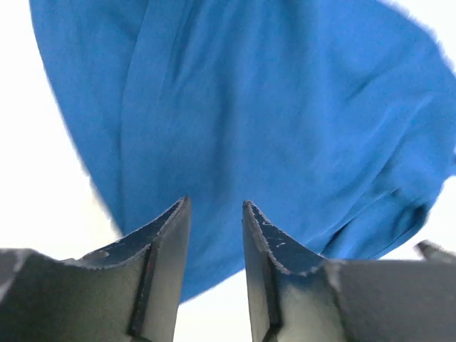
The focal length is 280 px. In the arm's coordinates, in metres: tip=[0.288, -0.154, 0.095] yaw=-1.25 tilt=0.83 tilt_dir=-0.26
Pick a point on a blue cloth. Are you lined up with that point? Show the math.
Blue cloth: pixel (309, 110)
Spot straight below the gripper: (164, 175)
Offset right in the image ≈ 0.132 m
Offset up in the image ≈ 0.052 m
Image right, in the arm's axes = (cos(yaw), sin(yaw)) = (cos(-1.25), sin(-1.25)) = (0.315, -0.949)
Image up, in the arm's axes = (-sin(yaw), cos(yaw)) = (0.949, 0.315)
Move = offset right × image right + offset up × image up = 0.132 × (0.315, -0.949) + 0.052 × (0.949, 0.315) = (0.091, -0.109) m
Target = tip + move = (0.288, -0.154) + (0.091, -0.109) = (0.379, -0.263) m
Distance to move = √(0.091² + (-0.109)²) = 0.142 m
Lined up (within 0.02 m)? 0.142 ≥ 0.02, so no
